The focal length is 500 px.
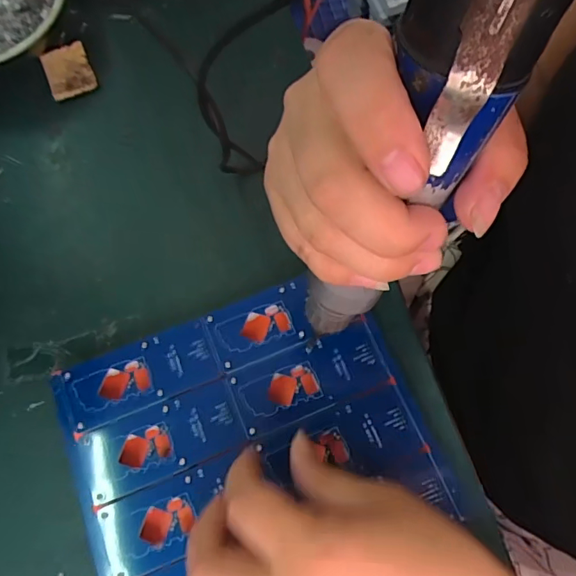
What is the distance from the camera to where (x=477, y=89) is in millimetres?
119

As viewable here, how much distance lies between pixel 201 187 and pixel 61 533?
227 mm

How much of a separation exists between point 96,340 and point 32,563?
129 mm

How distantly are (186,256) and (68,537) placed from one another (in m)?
0.178

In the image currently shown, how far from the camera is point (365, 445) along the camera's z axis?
0.274 meters

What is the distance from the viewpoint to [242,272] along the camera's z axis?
329mm

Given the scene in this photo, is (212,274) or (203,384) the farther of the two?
(212,274)

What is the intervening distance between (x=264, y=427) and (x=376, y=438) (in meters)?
0.062

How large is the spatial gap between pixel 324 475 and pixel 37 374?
0.643ft

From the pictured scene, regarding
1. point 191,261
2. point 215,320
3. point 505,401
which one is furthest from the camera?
point 191,261

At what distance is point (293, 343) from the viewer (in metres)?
0.293

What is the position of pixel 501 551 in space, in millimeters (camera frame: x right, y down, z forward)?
(109, 135, 253)

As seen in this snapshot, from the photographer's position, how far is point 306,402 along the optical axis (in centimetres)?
28.2

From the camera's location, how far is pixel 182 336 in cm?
29.9

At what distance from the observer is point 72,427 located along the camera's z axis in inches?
11.07

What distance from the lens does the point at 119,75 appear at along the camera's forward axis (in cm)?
38.4

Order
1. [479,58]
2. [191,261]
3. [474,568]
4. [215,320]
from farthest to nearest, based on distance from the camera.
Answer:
1. [191,261]
2. [215,320]
3. [474,568]
4. [479,58]

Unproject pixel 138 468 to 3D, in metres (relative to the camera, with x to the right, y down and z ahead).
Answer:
(-0.082, 0.099, 0.273)

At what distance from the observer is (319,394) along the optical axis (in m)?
0.284

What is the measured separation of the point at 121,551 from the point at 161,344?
4.37 inches

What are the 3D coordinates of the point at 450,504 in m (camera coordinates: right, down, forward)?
(0.086, 0.114, 0.262)

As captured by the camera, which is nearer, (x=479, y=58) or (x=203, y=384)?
(x=479, y=58)

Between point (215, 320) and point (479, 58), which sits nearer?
point (479, 58)
